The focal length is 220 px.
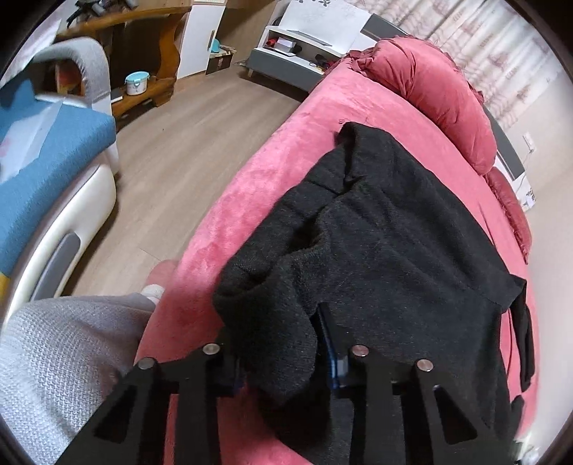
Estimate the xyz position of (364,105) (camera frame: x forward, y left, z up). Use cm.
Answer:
(34.6, -15.6, 28.4)

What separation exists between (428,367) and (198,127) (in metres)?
0.982

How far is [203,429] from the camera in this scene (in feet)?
0.131

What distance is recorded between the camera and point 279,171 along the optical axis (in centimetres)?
18.5

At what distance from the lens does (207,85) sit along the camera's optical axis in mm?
935

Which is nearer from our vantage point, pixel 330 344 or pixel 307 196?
pixel 330 344

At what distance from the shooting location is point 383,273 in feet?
0.474

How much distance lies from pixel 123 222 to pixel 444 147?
0.983 metres

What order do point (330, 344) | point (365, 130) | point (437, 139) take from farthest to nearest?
point (437, 139), point (365, 130), point (330, 344)

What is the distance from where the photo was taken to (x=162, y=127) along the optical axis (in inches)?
27.35

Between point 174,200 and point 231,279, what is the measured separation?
590mm

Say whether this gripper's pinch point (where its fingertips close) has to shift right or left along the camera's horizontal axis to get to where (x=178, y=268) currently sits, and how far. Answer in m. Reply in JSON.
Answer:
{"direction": "left", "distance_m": 0.070}

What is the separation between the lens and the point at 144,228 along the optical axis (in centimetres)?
52.3

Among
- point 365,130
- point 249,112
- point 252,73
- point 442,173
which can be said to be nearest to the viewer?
point 365,130

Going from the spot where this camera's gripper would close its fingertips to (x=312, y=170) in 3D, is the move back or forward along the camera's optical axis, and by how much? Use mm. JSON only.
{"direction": "forward", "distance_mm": 46}

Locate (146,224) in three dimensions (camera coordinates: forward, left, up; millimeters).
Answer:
(530, 389, 73)

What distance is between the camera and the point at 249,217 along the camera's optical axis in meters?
0.156

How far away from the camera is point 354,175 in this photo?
0.172m

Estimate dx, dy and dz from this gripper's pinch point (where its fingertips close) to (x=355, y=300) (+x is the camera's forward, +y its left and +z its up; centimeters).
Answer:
(0.1, -4.4, 0.3)

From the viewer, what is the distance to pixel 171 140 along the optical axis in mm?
680

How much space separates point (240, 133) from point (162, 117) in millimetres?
367

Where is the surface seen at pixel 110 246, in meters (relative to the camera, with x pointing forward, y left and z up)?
(0.460, 0.472, 0.008)

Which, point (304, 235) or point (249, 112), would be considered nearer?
point (304, 235)

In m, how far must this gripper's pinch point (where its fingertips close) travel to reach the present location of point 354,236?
0.065

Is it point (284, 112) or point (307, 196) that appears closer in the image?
point (307, 196)

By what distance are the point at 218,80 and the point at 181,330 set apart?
1438 millimetres

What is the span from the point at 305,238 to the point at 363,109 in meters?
0.345
